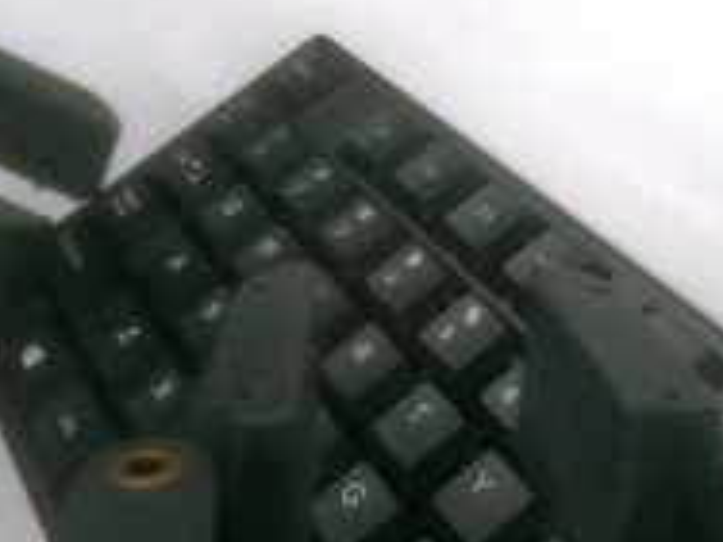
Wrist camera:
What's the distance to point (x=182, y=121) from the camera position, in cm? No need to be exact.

26 cm.

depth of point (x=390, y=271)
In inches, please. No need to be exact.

7 in.

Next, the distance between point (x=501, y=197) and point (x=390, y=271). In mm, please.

29 mm.

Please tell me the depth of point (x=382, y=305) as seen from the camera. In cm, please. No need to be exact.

18 cm.

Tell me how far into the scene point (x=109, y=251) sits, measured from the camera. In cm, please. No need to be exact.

21 cm.

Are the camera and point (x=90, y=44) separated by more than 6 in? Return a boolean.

True

